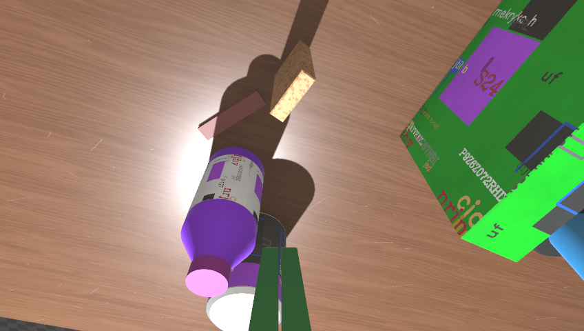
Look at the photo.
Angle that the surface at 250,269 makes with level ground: 90 deg
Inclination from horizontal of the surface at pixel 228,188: 90 deg
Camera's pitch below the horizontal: 58 deg
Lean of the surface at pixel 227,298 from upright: 88 deg
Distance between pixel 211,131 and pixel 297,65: 132 mm
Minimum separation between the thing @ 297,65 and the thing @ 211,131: 22 mm
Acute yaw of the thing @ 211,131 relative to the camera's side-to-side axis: 33 deg
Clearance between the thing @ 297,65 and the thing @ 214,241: 82 mm
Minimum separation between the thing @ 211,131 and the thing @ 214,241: 16 mm
